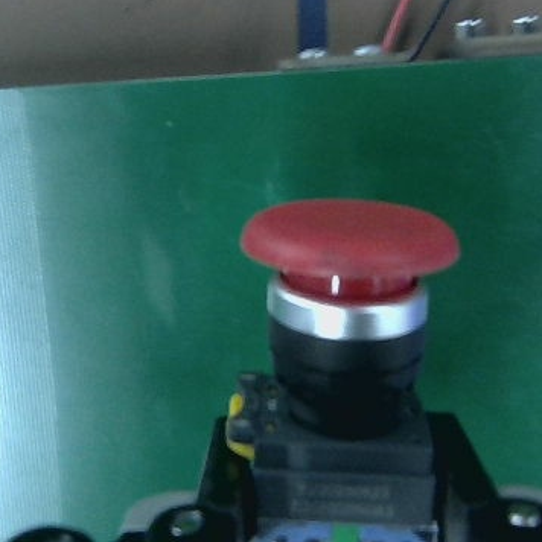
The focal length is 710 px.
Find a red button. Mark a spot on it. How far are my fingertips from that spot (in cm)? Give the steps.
Where the fingertips would meet: at (333, 457), depth ≈ 16.0 cm
Red button: at (337, 248), depth ≈ 13.5 cm
Forward = object depth - fingertip depth = 13.5 - 16.0 = -2.5 cm
Right of the fingertips ≈ -0.1 cm
Down from the fingertips ≈ -4.9 cm
Total distance = √(forward² + right² + down²) = √((-2.5)² + (-0.1)² + (-4.9)²) = 5.5 cm
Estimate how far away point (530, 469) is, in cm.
19.7
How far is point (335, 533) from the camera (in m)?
0.138
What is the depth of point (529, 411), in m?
0.195
